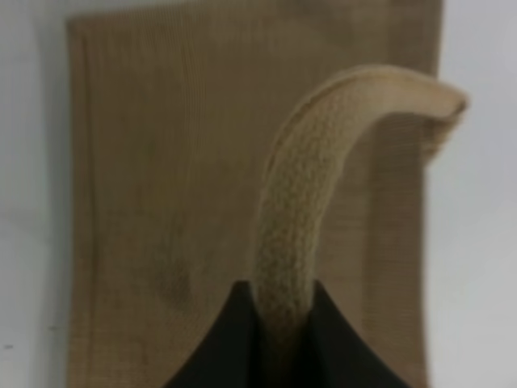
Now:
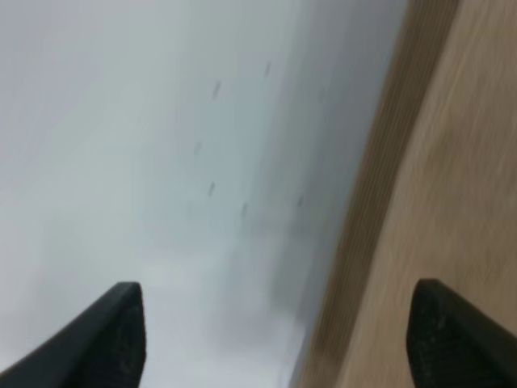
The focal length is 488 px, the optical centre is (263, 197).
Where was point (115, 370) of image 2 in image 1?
on the gripper
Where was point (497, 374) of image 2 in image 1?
on the gripper
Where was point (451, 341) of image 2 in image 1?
on the gripper
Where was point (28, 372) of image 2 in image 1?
on the gripper
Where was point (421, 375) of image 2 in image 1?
on the gripper
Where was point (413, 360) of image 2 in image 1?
on the gripper
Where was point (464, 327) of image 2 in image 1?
on the gripper
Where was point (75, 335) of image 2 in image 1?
on the gripper
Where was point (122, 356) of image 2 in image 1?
on the gripper
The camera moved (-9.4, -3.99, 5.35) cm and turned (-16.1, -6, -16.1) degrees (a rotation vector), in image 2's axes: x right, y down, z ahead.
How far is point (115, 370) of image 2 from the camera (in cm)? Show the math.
In image 1: it moves with the camera, so can't triangulate
Depth by eye ≈ 10.3 cm
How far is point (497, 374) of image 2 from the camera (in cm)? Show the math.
In image 1: it moves with the camera, so can't triangulate
Depth by eye ≈ 8.3 cm
